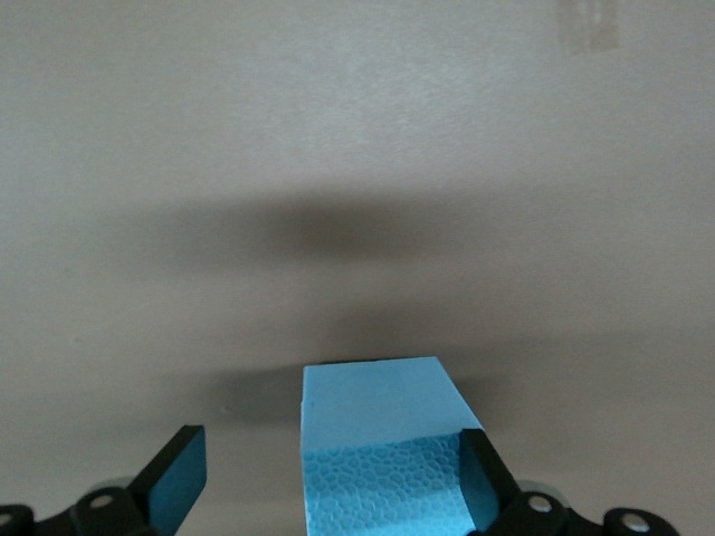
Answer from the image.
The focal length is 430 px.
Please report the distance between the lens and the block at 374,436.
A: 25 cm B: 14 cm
B
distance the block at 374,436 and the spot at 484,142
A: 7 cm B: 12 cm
B
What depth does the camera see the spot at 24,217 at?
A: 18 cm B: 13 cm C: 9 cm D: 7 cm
A
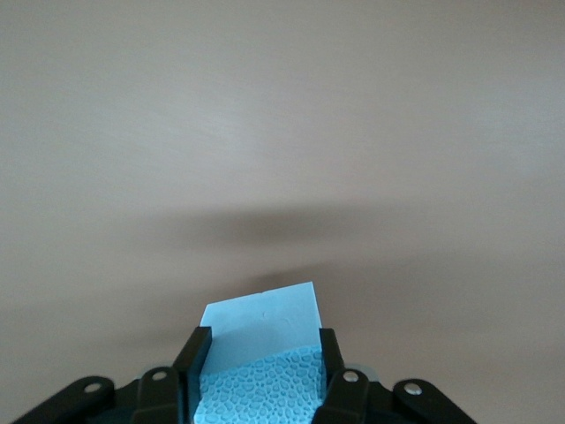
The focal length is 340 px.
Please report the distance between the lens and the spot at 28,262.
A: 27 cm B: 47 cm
A
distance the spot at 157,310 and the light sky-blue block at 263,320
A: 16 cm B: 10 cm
A
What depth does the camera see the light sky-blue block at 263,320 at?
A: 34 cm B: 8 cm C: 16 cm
C
